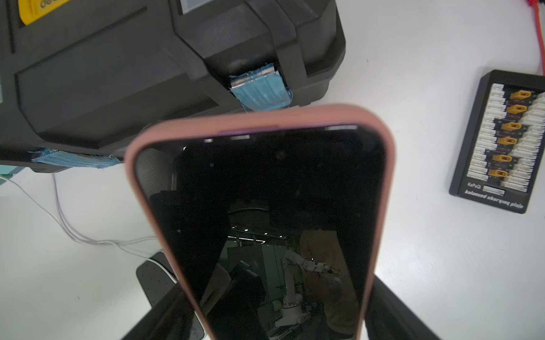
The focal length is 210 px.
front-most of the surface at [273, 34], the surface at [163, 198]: The surface at [163, 198].
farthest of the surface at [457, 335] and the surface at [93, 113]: The surface at [457, 335].
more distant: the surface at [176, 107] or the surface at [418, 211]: The surface at [418, 211].
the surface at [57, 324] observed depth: 17 inches.
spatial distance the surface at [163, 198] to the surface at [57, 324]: 23 inches.
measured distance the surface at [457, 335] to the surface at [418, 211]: 6 inches.
